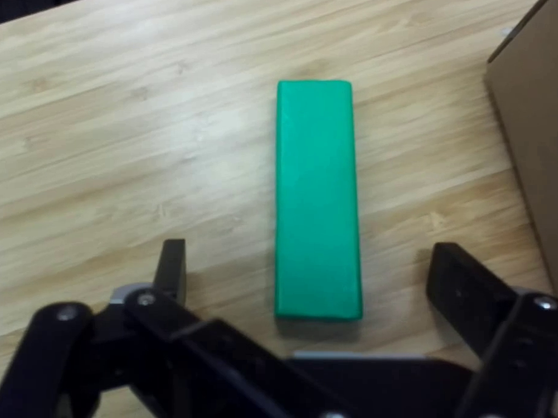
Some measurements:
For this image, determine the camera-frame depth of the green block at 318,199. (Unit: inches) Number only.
6.3

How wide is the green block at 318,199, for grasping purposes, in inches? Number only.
1.1

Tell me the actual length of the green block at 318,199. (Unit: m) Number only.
0.089

